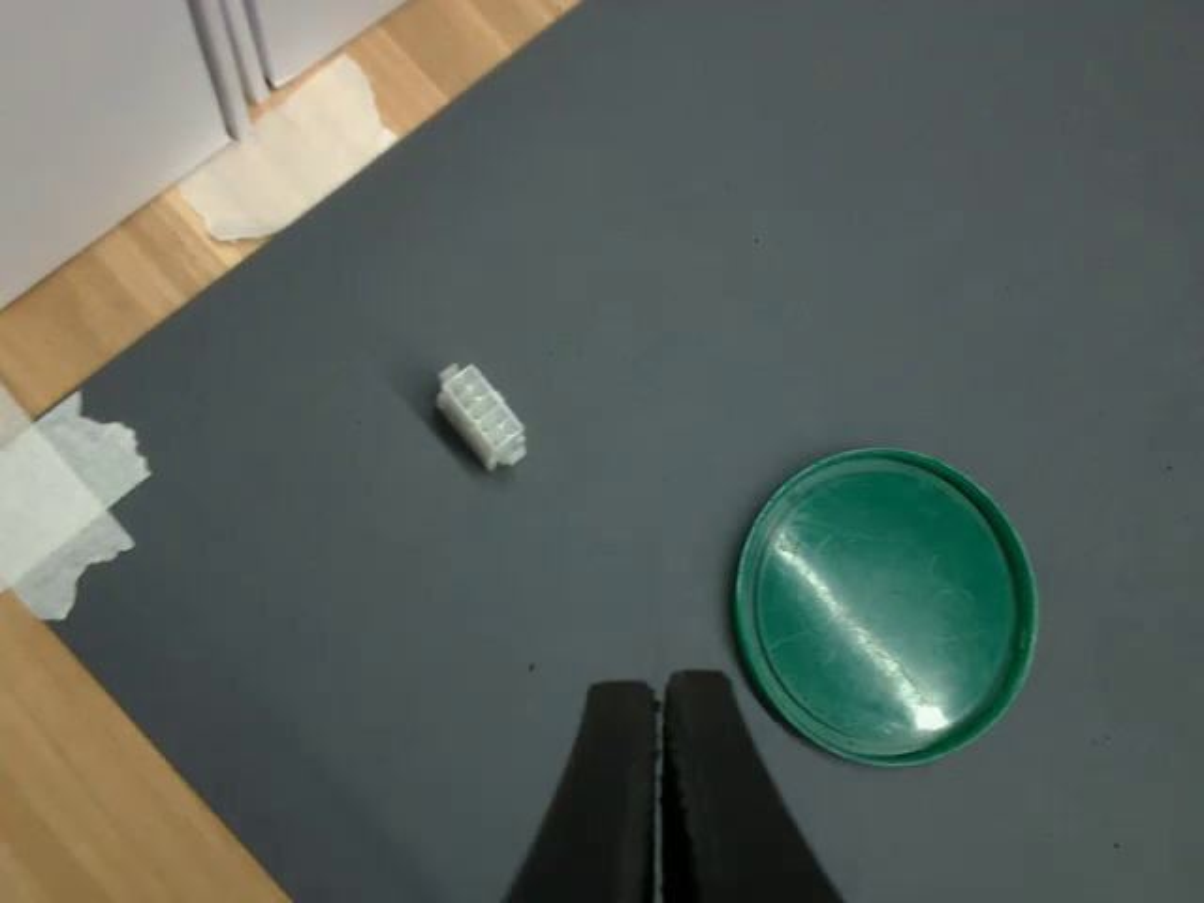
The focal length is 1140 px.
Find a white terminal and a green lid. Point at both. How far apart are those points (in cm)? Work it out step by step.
White terminal: at (484, 416), depth ≈ 30.3 cm
Green lid: at (885, 599), depth ≈ 31.9 cm
Offset across the image ≈ 12.1 cm
Depth offset = 31.9 - 30.3 = 1.6 cm
Total distance = sqrt(offset across the image^2 + depth offset^2) = sqrt(12.1^2 + 1.6^2) = 12.2 cm
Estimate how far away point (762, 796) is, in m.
0.14
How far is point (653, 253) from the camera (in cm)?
33.3
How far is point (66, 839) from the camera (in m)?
0.28
